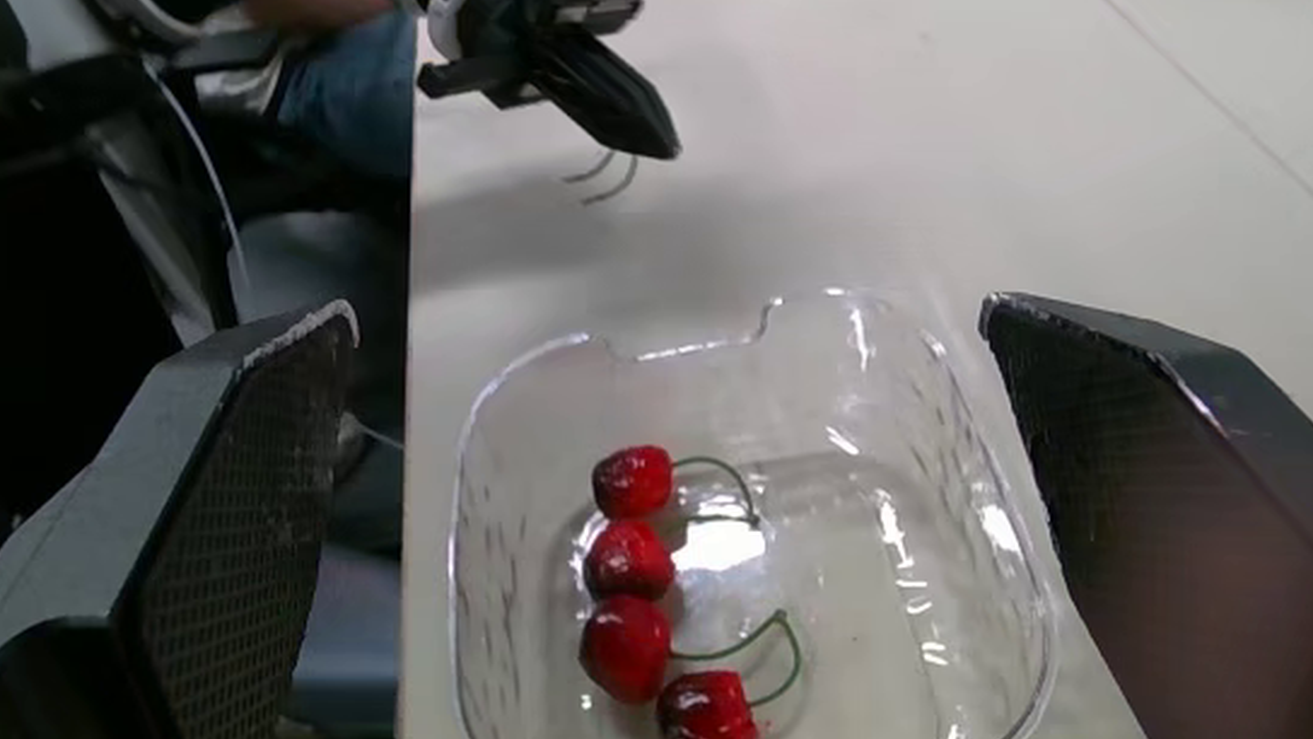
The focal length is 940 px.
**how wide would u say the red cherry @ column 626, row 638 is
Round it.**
1 in

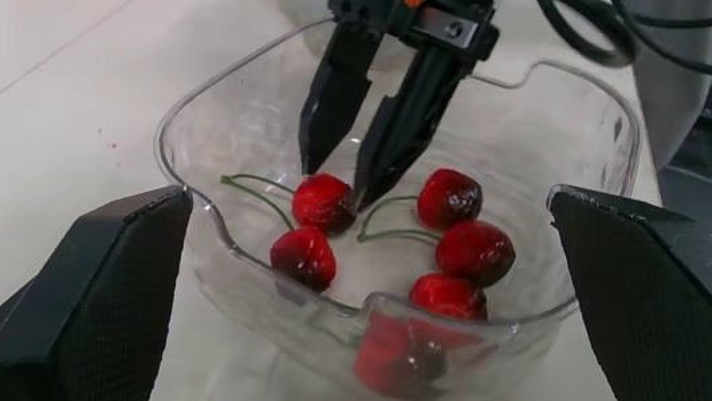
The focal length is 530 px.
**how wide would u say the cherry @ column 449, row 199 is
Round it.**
1 in

